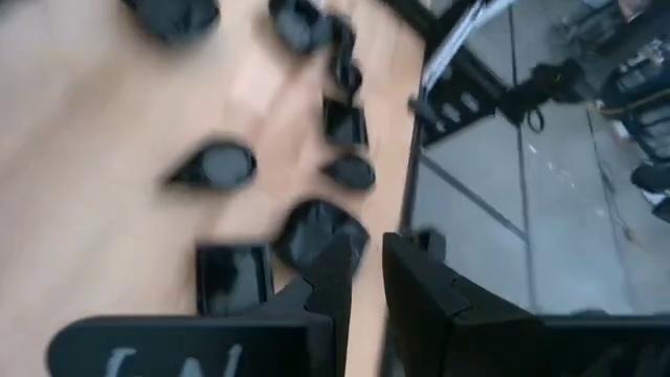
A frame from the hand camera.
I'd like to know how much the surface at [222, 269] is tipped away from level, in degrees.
8

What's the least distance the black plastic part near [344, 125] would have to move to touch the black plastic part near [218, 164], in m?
0.105

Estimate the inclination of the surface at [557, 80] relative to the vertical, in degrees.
17

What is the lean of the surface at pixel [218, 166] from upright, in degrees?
81

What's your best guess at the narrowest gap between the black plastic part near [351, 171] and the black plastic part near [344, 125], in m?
0.009

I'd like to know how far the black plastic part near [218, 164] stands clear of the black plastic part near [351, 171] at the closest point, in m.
0.082

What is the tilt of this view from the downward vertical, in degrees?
41

